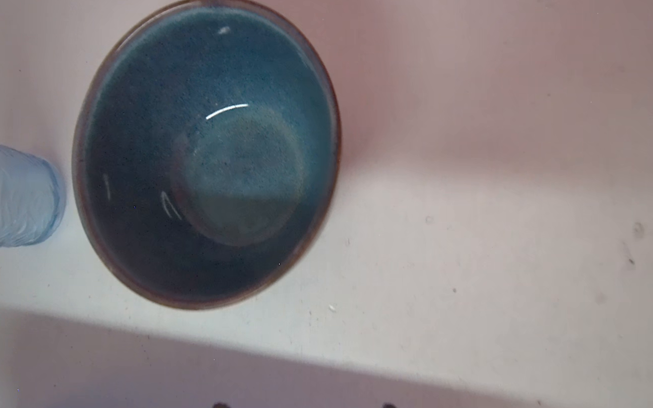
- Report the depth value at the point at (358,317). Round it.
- 8in
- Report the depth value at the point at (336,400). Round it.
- 8in
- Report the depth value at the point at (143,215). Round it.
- 8in
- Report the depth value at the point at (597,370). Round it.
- 7in
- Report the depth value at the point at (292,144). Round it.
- 8in
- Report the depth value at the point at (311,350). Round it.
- 8in
